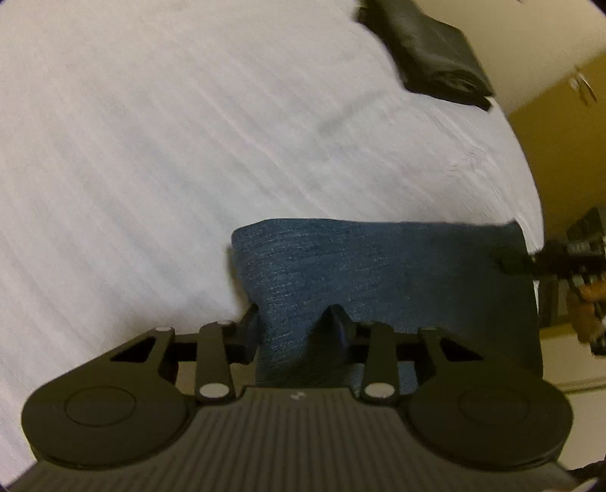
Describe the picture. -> A black gripper reaches toward dark blue fabric on a white-covered bed, with a folded dark item near the far edge and another gripper at the right.
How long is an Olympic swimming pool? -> 50 metres
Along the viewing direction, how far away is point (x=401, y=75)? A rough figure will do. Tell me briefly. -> Measured from the camera, point (x=401, y=75) is 15 inches away.
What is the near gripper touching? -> Its fingers are at the edge of a dark blue piece of fabric.
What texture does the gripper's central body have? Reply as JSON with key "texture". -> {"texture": "ribbed"}
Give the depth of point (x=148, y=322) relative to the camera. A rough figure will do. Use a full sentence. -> From the viewpoint of this photo, point (x=148, y=322) is 6 inches away.
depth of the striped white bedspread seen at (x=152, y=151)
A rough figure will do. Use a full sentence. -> The depth at the striped white bedspread seen at (x=152, y=151) is 7 inches.
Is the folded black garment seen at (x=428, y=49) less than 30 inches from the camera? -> Yes.
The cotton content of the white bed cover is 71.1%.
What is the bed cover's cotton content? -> 71.1%
